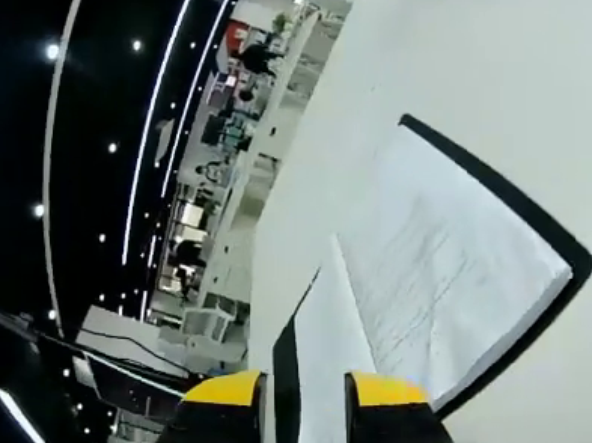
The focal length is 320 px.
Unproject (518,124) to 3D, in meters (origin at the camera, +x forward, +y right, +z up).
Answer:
(0.201, 0.178, 0.081)

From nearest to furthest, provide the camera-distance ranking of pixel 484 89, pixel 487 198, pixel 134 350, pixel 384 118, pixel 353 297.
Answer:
pixel 487 198
pixel 484 89
pixel 353 297
pixel 384 118
pixel 134 350

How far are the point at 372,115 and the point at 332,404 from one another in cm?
43.4

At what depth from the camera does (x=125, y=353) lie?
149.86 inches

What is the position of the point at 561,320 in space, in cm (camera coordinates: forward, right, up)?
(13.2, 15.6, -5.6)

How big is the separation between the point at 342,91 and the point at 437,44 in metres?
0.37

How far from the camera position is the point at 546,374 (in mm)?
127

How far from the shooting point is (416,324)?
0.797ft

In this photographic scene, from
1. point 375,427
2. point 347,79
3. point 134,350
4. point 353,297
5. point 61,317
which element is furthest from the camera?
point 134,350

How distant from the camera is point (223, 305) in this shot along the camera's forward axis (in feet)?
10.63

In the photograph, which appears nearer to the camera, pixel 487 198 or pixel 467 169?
pixel 487 198

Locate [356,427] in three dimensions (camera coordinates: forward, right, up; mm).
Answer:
(72, 16, -55)

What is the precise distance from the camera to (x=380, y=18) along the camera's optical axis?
595mm

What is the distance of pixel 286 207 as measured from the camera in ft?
2.87

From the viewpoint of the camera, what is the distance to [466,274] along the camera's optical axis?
207mm

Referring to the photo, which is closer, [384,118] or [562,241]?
[562,241]

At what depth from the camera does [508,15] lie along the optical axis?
0.22m

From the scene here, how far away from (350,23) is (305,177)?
1.754 ft

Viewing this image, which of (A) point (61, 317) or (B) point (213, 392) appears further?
(A) point (61, 317)

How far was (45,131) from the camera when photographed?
6.921ft

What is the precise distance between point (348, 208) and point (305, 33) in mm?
2395

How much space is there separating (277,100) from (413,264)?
2417mm

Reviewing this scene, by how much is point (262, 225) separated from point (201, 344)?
272.4cm
